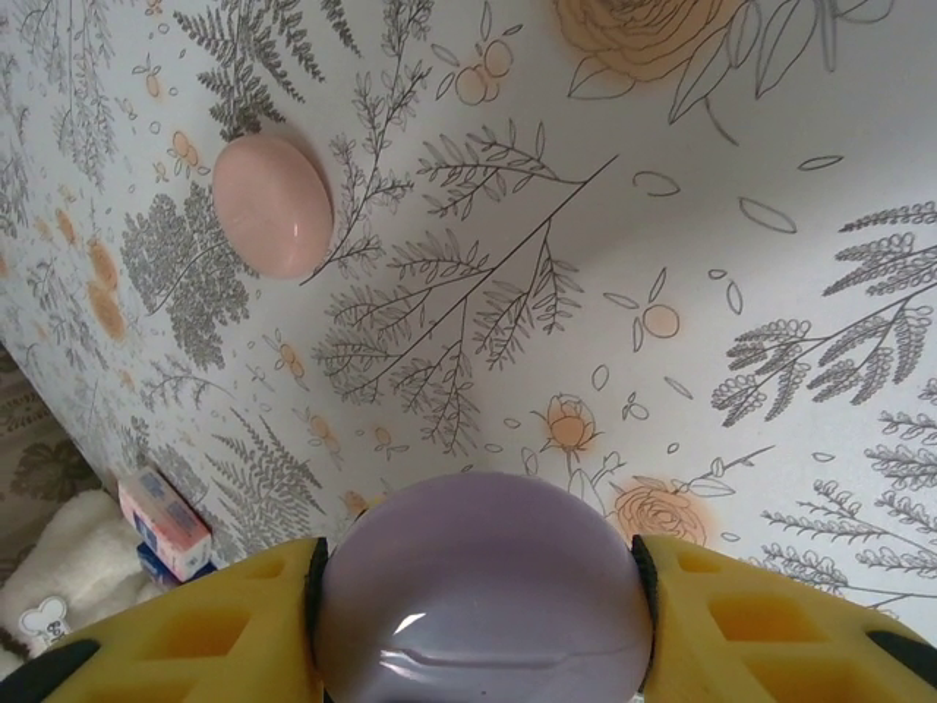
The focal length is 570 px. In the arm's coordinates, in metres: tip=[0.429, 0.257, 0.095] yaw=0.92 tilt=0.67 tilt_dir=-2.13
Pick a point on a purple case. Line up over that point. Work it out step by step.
Purple case: at (483, 608)
Going straight down, the gripper lands at: (480, 568)
Error right in the picture ≈ 0.011 m
Error up in the picture ≈ 0.012 m (measured parallel to the ground, though from here the point appears below the landing spot)
Picture right, in the arm's axes = (cos(yaw), sin(yaw)) = (cos(0.92), sin(0.92)) = (0.606, 0.796)
Picture up, in the arm's axes = (-sin(yaw), cos(yaw)) = (-0.796, 0.606)
Move = error right × picture right + error up × picture up = 0.011 × (0.606, 0.796) + 0.012 × (-0.796, 0.606) = (-0.003, 0.016) m
Goal = tip + move = (0.429, 0.257) + (-0.003, 0.016) = (0.426, 0.273) m
Length of the move = √((-0.003)² + 0.016²) = 0.016 m
Lined up to begin with (within 0.02 m)? 0.016 < 0.02, so yes
